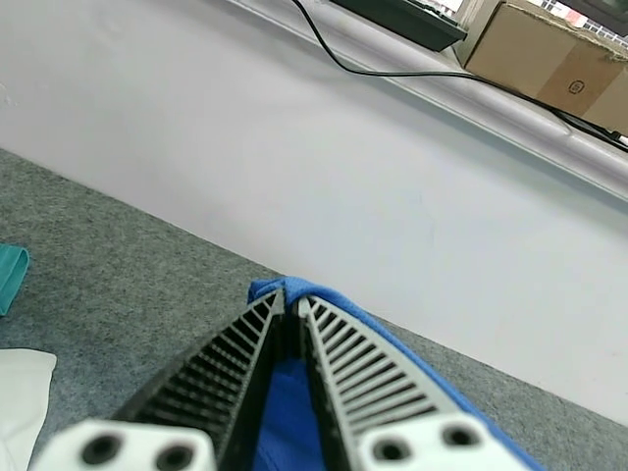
Guess how far the cardboard box at pixel [559, 59] is from the lens. Give it in millimetres.
Answer: 373 mm.
Please tell me the depth of the point at [451, 301] as seen from the camera. Give it in millimetres.
Answer: 527 mm.
Is the point at [366, 94] nearer than 920 mm to the camera or not? True or false?
Answer: True.
Determine the distance from the point at [384, 213] to the cardboard box at pixel [559, 59]. Give it in millimetres.
Answer: 209 mm.
Along the viewing direction, how far away is the point at [404, 451]? Give it in millimetres.
Answer: 73 mm.
camera-to-point at [384, 213] minus camera-to-point at [382, 418]? Give it in millimetres.
Answer: 401 mm.
what is the distance from camera to the point at [254, 20] minus the distance to the point at [220, 397]
Give it in millimetres.
Answer: 315 mm.
